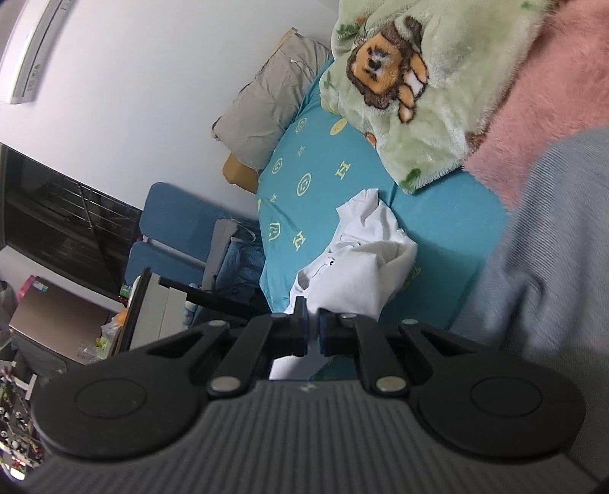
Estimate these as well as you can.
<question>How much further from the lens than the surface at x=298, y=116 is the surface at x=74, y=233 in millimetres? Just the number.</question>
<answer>343</answer>
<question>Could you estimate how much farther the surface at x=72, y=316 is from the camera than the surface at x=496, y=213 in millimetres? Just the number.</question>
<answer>1192</answer>
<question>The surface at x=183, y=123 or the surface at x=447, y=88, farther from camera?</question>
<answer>surface at x=183, y=123</answer>
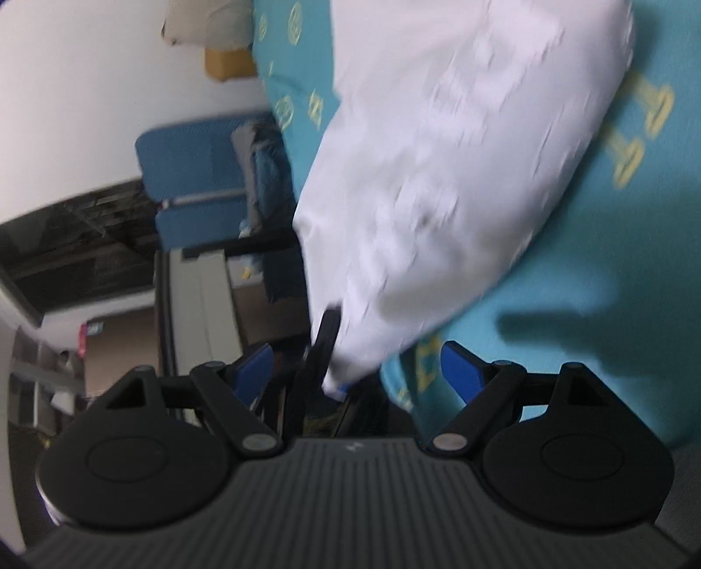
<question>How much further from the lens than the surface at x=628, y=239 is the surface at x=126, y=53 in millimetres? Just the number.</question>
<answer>683</answer>
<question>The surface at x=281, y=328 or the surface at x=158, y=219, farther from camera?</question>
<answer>surface at x=281, y=328</answer>
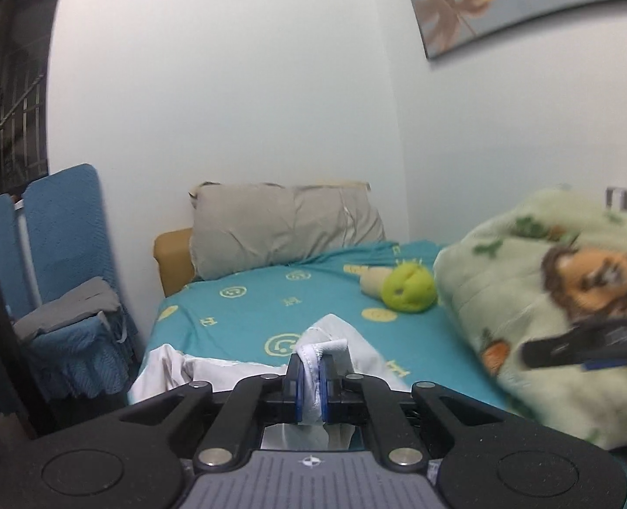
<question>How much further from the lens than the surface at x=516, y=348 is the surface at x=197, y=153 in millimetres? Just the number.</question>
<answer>834</answer>
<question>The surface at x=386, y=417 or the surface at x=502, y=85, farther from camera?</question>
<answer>surface at x=502, y=85</answer>
